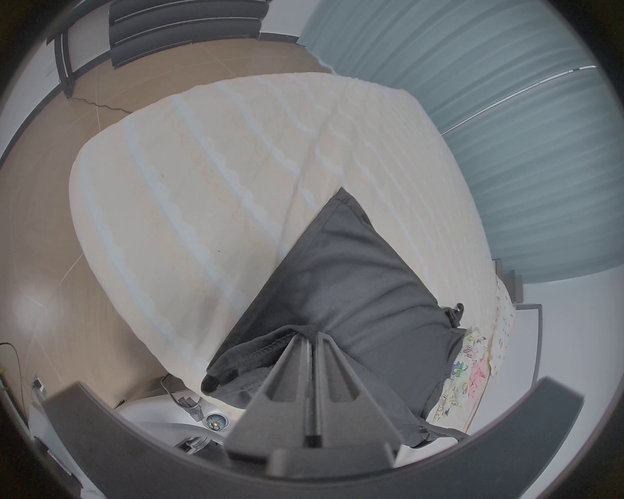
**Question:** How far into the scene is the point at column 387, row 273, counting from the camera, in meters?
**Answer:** 0.26 m

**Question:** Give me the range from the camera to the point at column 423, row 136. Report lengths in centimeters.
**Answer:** 55 cm

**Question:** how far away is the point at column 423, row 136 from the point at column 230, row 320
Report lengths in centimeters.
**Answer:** 88 cm

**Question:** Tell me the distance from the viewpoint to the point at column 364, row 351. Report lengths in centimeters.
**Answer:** 22 cm

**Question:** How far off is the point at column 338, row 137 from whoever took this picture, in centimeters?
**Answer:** 28 cm

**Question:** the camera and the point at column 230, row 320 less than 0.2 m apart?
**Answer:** Yes

